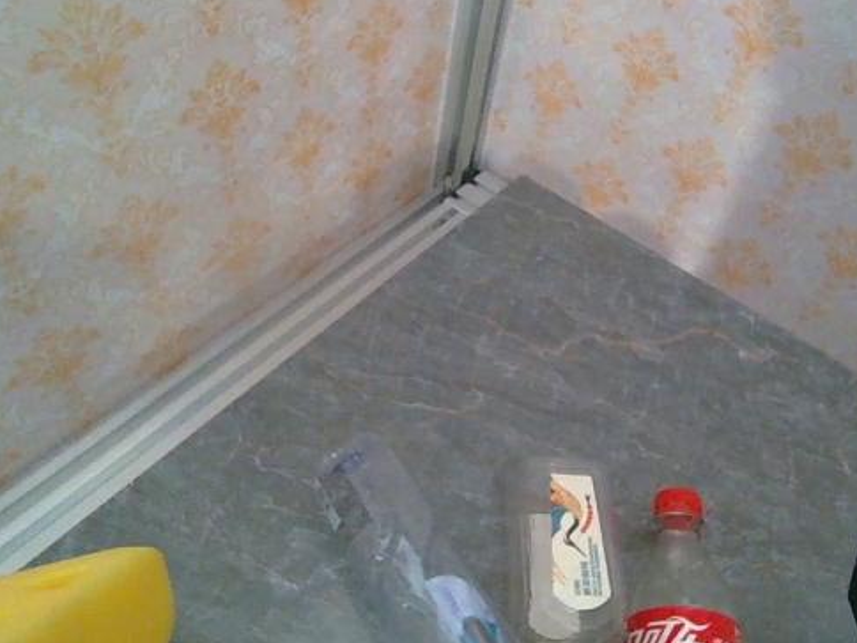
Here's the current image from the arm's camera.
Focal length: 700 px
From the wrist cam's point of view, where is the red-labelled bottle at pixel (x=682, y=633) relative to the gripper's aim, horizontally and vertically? Right 9.2 centimeters and down 23.8 centimeters
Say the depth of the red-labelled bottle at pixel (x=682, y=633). Approx. 36.2 centimeters
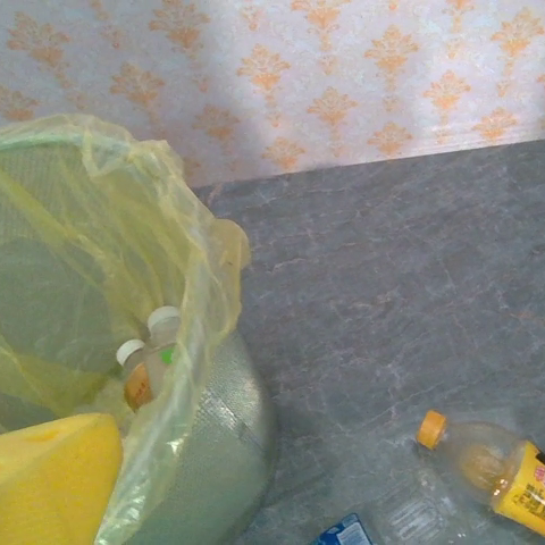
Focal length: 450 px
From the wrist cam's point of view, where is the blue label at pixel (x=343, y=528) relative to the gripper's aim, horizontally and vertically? Right 0.3 centimeters and down 25.8 centimeters
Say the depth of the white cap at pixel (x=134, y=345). Approx. 44.3 centimeters
